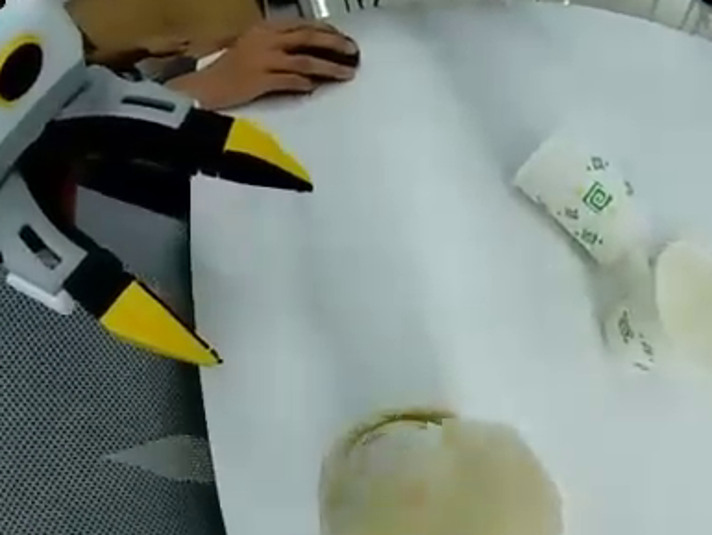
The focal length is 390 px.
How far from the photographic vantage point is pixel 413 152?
299 millimetres

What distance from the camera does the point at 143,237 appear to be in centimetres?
27.3

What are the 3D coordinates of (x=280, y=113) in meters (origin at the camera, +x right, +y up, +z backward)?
(-0.067, 0.146, -0.338)

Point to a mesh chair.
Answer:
(61, 441)

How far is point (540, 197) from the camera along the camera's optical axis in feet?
0.823

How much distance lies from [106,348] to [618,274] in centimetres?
37.5

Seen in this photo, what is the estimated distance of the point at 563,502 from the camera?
7.44 inches

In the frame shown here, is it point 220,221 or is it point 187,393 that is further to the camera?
point 220,221

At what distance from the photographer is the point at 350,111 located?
0.325 m

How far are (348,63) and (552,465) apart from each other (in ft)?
1.199

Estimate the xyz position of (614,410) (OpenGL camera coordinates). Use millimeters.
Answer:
(177, -84, -207)

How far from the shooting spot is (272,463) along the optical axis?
222 mm

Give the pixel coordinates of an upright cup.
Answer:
(690, 297)

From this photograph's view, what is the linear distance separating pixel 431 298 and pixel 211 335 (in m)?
0.156

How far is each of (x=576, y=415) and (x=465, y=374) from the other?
8.2cm

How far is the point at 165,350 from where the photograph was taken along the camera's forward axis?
136 millimetres

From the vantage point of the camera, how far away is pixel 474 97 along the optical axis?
318 mm

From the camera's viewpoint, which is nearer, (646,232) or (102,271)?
(102,271)

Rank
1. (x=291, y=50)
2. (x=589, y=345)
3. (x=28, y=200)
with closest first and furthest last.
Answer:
(x=28, y=200)
(x=589, y=345)
(x=291, y=50)
